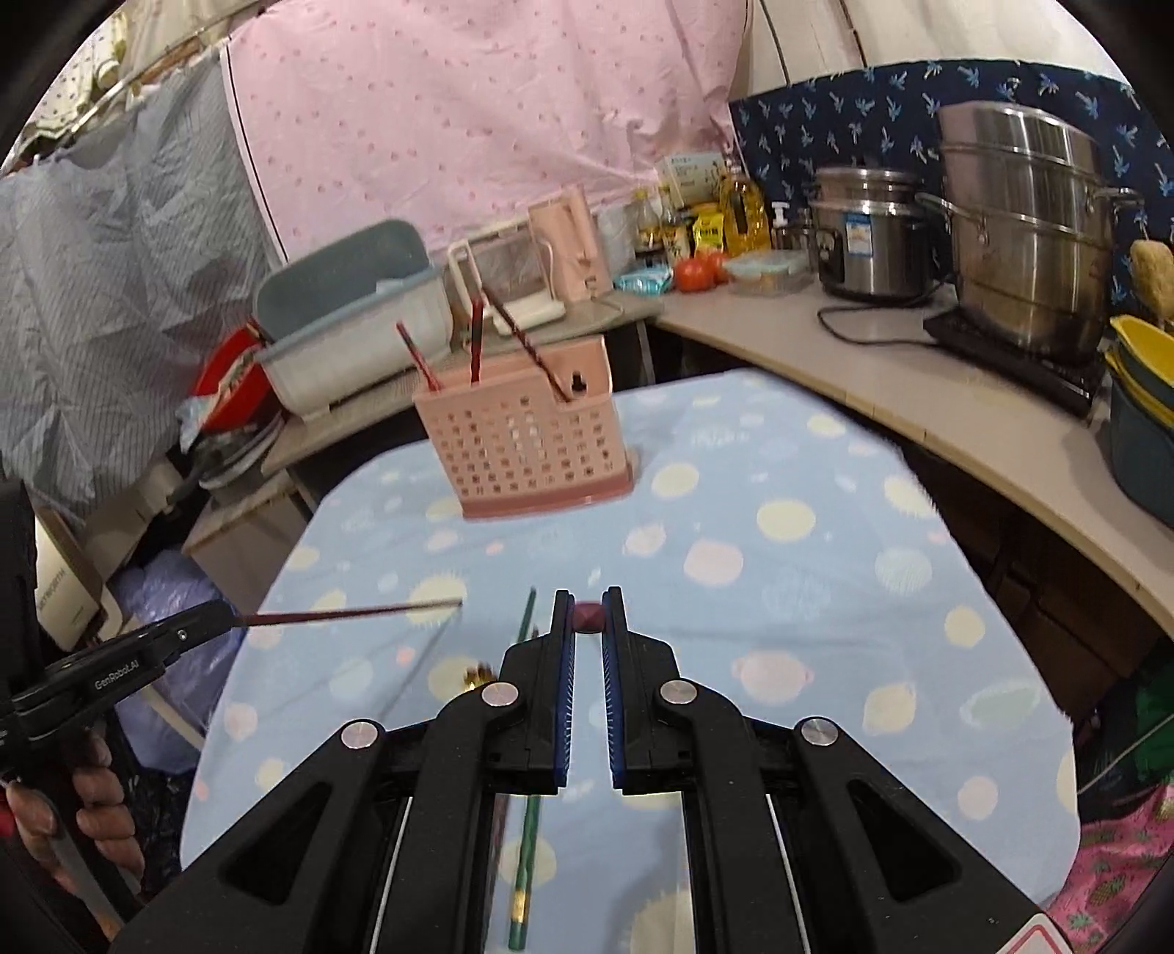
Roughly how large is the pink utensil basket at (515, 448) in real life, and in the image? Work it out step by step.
Real size ≈ 16.3 cm
Edge pixels: (505, 355), (539, 511)
Size in the image = √((539 − 505)² + (511 − 355)²) = 160 px
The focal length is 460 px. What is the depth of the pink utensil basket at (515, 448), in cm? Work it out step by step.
Depth = focal length × real size / size in the image = 460 × 16.3 / 160 = 46.9 cm
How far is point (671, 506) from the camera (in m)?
0.42
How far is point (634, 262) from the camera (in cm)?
109.6
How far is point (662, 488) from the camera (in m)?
0.45
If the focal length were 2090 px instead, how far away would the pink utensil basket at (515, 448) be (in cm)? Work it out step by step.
Depth = focal length × real size / size in the image = 2090 × 16.3 / 160 = 212.9 cm
